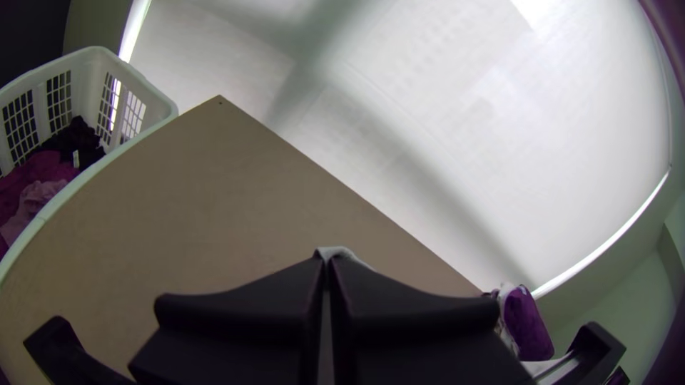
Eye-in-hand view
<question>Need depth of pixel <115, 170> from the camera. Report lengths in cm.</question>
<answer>Depth: 24.6cm.</answer>
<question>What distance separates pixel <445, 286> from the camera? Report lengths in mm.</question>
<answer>I'd estimate 556mm.</answer>
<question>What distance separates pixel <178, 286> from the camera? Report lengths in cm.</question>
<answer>It's 23.0cm away.</answer>
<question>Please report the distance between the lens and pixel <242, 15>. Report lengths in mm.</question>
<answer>That's 407mm.</answer>
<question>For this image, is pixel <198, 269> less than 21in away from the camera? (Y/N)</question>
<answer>Y</answer>
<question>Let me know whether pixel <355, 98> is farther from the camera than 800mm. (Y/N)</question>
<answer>N</answer>
